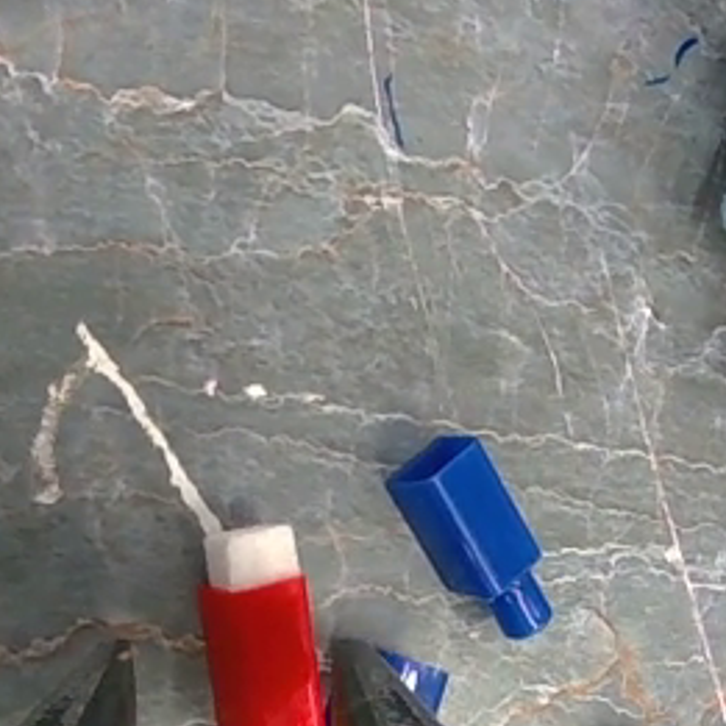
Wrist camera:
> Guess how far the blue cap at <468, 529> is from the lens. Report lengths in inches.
About 6 in.
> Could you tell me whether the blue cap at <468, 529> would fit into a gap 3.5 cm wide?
yes
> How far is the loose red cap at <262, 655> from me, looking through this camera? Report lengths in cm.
Estimated at 15 cm.
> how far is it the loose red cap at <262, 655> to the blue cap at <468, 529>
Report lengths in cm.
About 4 cm.
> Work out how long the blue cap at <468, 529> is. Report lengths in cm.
close to 3 cm
